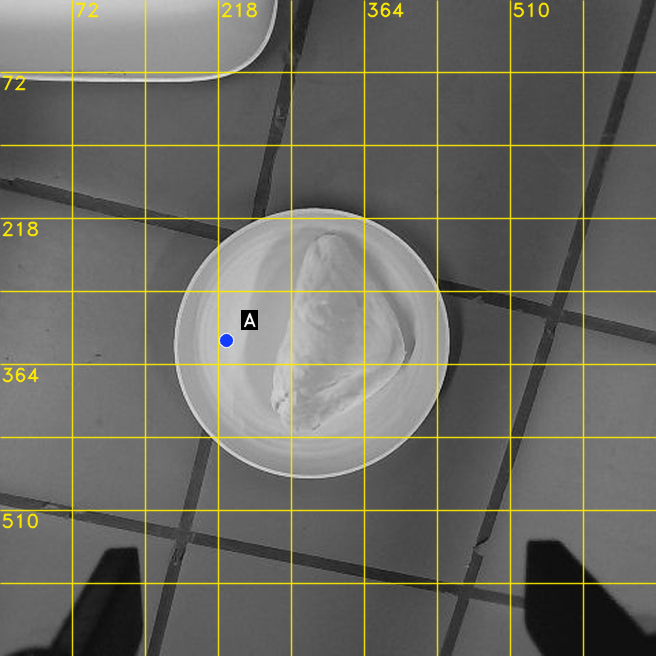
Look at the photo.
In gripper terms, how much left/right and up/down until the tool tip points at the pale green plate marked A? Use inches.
left: 2.2 / up: 0.8
